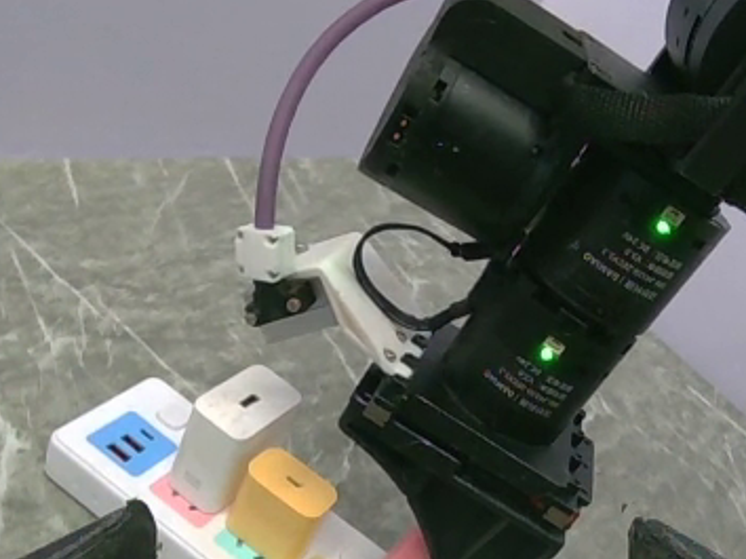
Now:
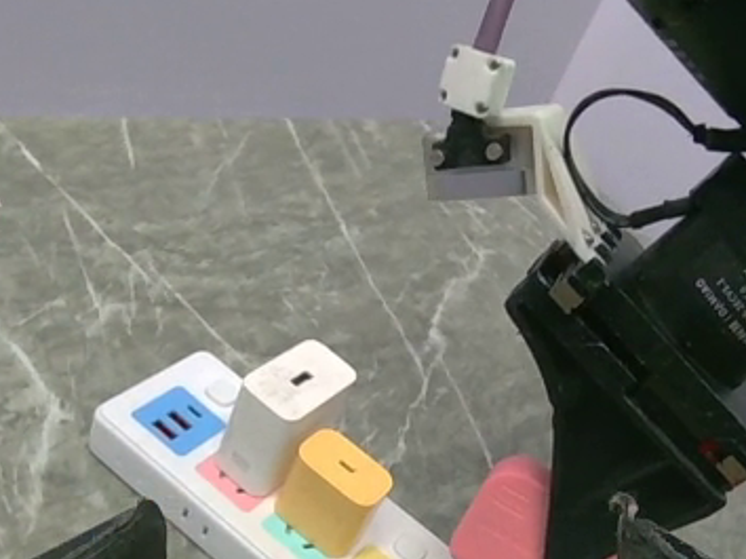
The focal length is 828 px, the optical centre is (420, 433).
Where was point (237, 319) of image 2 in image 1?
[184, 350]
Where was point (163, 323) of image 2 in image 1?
[113, 355]
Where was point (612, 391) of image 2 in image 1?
moved
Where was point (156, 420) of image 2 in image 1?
[111, 443]
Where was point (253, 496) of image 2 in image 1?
[205, 513]
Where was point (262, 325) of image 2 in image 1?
[209, 355]
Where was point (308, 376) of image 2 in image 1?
[256, 398]
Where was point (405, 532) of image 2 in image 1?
[350, 544]
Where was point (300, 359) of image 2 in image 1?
[247, 383]
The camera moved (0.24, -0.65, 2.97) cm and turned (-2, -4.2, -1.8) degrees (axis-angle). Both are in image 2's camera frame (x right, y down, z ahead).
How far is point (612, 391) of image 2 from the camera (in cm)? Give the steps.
Match in image 1: it moved, so can't triangulate
Depth ≈ 27.0 cm
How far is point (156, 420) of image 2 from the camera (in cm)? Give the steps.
Match in image 1: (111, 443)
Lens distortion: small
Corrected for the turn = (111, 443) rotated by (2, 4.2, 1.8) degrees = (179, 406)
Disparity in x = 179 - 156 = 23 px
Pixels from centre = 179 - 420 = -241 px
Depth = (focal length * move right - pixels from centre * move ahead) / disparity = (828 * 0.24 - (-241) * 2.97) / 23 = (198.72 - (-715.77)) / 23 = 914.49 / 23 = 39.8 cm
